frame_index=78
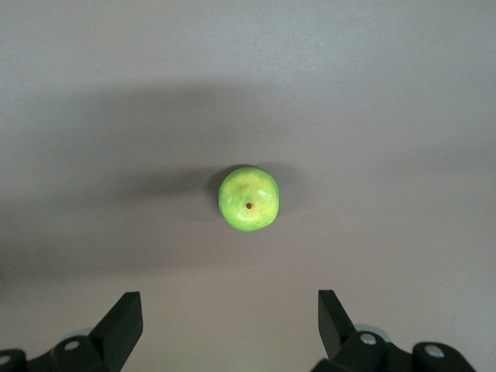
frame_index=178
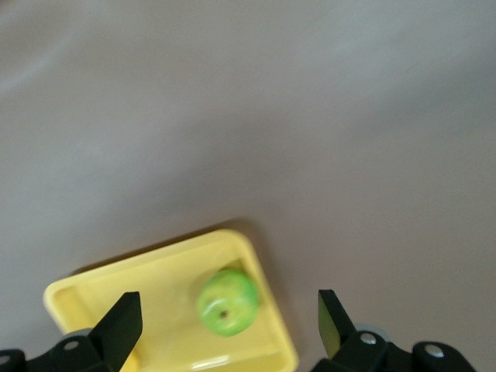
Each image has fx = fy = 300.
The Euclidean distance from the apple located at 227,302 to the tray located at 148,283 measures 14.3 centimetres.
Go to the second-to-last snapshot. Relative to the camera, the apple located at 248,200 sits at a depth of 36.8 centimetres.
